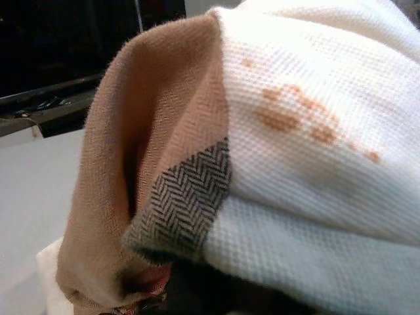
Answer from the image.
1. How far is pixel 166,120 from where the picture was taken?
The camera is 0.065 metres from pixel 166,120.
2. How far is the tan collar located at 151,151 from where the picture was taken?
The camera is 0.068 metres from the tan collar located at 151,151.
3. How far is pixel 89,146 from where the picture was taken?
The camera is 0.067 metres from pixel 89,146.
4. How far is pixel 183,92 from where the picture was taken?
The camera is 0.062 metres from pixel 183,92.
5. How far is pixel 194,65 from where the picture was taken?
The camera is 0.061 metres from pixel 194,65.
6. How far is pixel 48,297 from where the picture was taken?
The camera is 0.230 metres from pixel 48,297.
